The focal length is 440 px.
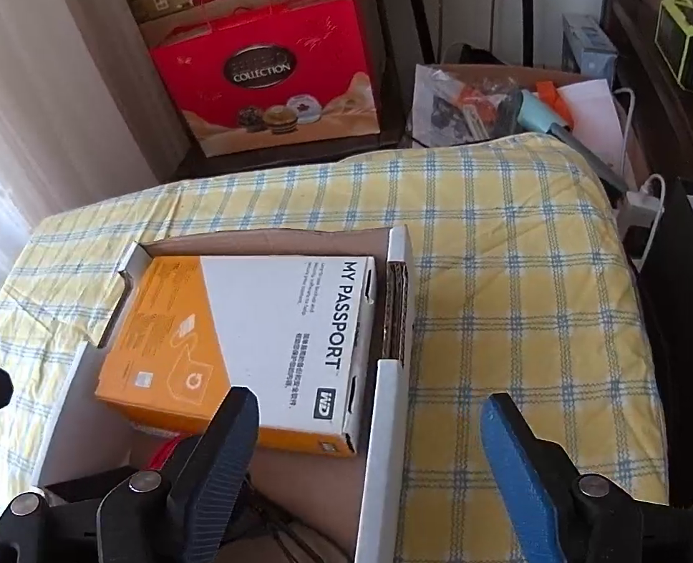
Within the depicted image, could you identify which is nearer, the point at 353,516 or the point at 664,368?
the point at 353,516

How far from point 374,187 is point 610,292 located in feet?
0.64

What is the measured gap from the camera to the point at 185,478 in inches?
2.95

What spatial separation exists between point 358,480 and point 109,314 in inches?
9.64

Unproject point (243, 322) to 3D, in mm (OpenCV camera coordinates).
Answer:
(-54, 21, 224)

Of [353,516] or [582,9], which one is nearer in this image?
[353,516]

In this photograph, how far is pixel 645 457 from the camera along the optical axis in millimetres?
179

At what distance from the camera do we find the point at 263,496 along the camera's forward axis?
20.8 centimetres

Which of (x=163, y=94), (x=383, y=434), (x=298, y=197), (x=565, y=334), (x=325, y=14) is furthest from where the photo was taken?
(x=163, y=94)

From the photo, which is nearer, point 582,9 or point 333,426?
point 333,426

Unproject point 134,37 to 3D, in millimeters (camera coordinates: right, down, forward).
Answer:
(-379, -427, 626)

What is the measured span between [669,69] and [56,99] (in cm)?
82.6

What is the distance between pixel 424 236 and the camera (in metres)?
0.30

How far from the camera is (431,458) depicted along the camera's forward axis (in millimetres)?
211

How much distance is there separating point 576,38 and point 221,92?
68.8 centimetres

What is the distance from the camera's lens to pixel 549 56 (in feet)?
2.94

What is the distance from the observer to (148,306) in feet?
0.79

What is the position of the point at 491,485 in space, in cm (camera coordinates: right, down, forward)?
(7.1, 10.2, 19.4)

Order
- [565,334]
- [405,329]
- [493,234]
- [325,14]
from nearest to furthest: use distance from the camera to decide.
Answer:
[405,329], [565,334], [493,234], [325,14]

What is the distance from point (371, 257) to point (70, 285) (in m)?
0.30

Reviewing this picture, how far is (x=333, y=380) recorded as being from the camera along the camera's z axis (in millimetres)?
197

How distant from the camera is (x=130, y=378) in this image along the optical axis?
212 mm

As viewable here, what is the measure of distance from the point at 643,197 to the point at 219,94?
2.075ft
